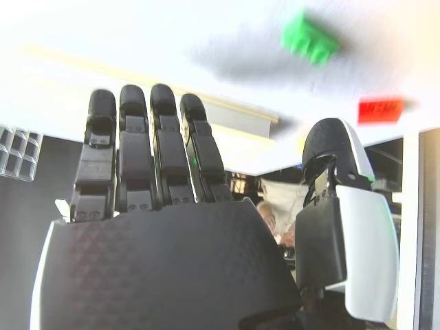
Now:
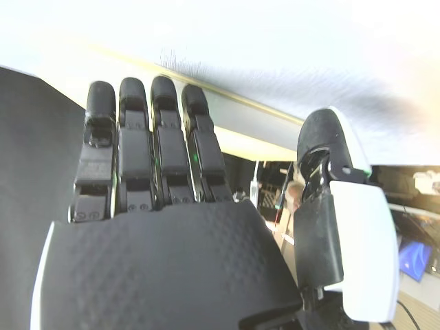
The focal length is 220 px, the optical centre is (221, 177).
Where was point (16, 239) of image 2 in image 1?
[25, 250]
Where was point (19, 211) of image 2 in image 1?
[28, 227]
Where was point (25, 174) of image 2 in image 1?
[34, 198]
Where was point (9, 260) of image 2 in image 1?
[19, 268]
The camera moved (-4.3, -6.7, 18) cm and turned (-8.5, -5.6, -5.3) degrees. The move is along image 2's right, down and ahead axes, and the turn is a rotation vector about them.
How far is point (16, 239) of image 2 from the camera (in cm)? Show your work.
Match in image 1: (25, 250)
Lens distortion: too large to triangulate
Depth ~ 42.1 cm
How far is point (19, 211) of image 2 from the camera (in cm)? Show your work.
Match in image 1: (28, 227)
Lens distortion: too large to triangulate
Depth ~ 42.3 cm
